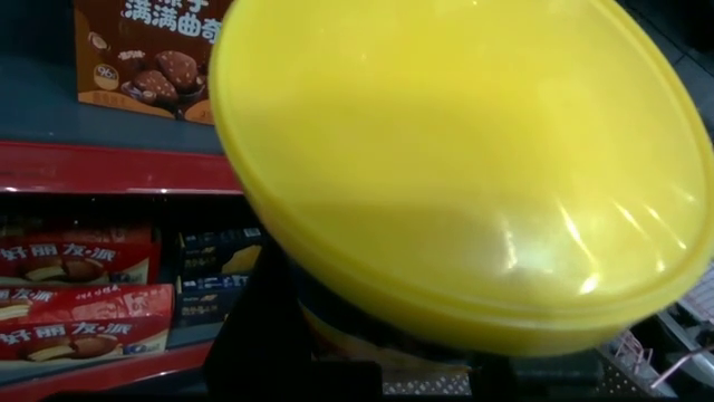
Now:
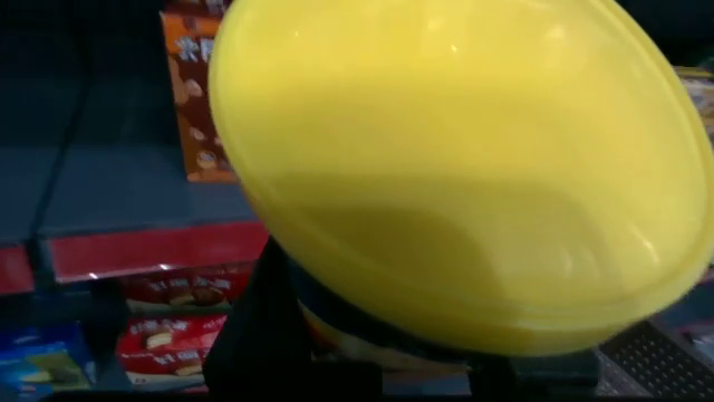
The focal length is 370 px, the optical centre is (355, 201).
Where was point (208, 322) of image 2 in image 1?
[82, 293]
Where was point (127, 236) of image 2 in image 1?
out of view
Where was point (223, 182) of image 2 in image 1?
[123, 110]
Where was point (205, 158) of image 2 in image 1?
[104, 73]
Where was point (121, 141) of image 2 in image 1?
out of view
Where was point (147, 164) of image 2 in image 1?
[22, 77]
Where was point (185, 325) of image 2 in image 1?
[50, 296]
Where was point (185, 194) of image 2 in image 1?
[74, 114]
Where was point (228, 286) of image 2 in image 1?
[110, 257]
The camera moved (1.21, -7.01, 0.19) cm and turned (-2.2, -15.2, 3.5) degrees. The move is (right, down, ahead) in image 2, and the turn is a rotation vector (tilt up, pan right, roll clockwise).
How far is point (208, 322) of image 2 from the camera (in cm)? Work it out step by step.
In image 1: (82, 293)
Lens distortion: small
With the camera's turn undone = (82, 293) rotated by (2.2, 15.2, -3.5) degrees = (217, 278)
Parallax in y = 278 − 322 = -44 px
Pixels from centre = 278 − 201 = 77 px
Depth = (focal length × move down − pixels from centre × move ahead) ÷ parallax = (370 × (-7.01) − 77 × 0.19) ÷ (-44) = (-2593.7 − 14.63) ÷ (-44) = -2608.33 ÷ (-44) = 59.3 cm
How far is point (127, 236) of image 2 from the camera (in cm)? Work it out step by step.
In image 1: out of view, so can't triangulate
Depth ≈ 32.3 cm
